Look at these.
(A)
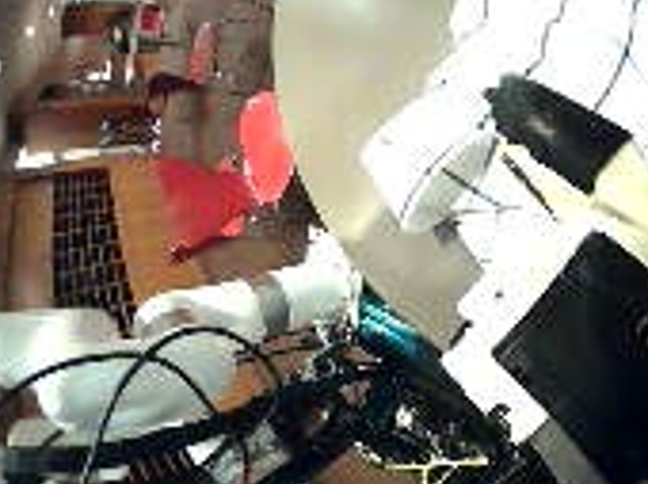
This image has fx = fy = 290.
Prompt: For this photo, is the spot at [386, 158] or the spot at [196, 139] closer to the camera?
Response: spot at [386, 158]

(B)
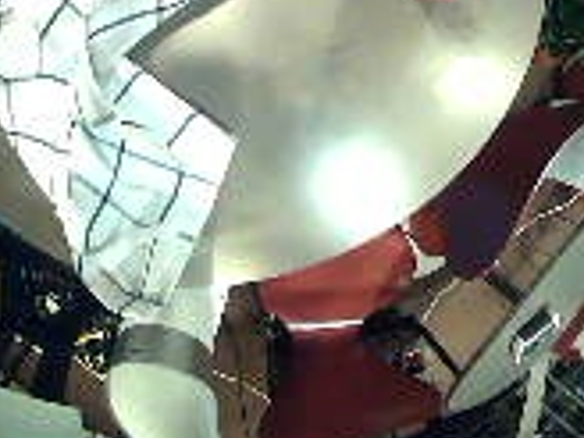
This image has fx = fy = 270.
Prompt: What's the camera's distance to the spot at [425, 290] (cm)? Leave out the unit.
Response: 211.3

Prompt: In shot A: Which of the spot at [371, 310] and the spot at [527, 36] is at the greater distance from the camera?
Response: spot at [371, 310]

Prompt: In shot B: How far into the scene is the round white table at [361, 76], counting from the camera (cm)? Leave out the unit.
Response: 21.0

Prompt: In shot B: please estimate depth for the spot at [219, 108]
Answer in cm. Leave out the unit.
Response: 20.9

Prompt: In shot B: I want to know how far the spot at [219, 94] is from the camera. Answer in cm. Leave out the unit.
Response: 20.3

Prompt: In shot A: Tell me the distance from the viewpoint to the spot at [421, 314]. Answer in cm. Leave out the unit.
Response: 29.9

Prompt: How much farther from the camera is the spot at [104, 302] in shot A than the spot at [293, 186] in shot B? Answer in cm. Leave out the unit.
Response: 240.6

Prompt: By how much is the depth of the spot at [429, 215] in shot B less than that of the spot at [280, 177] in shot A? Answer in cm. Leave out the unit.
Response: 49.7

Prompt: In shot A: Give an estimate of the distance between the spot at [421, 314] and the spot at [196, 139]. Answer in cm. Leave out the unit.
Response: 326.1

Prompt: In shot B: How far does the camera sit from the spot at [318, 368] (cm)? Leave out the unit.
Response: 82.0

